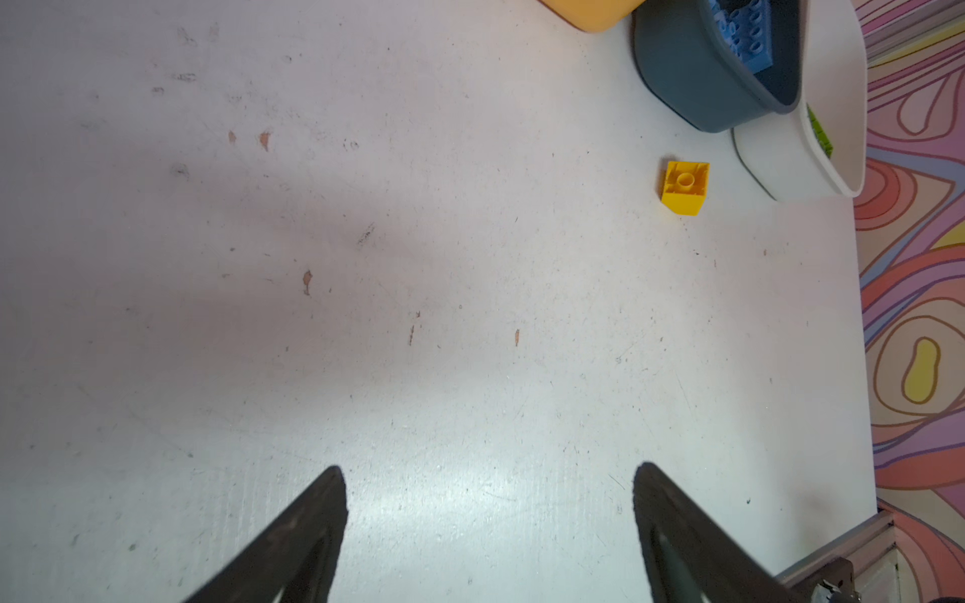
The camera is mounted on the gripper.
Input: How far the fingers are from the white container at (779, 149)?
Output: Distance is 42.8 cm.
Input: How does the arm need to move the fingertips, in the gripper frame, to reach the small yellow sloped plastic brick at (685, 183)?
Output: To get to the small yellow sloped plastic brick at (685, 183): 17.9 cm right, 3.8 cm up and 24.2 cm forward.
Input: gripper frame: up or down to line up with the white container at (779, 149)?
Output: For pointing at the white container at (779, 149), the required vertical shift in gripper coordinates is up.
